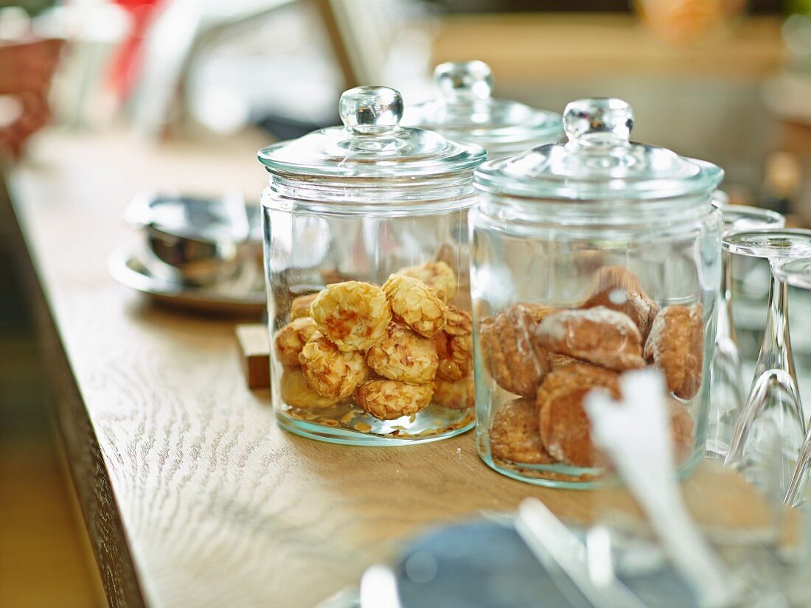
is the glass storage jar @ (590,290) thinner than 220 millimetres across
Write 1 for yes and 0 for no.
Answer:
1
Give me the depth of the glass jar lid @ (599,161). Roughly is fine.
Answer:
about 834 millimetres
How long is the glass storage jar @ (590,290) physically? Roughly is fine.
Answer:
about 211 millimetres
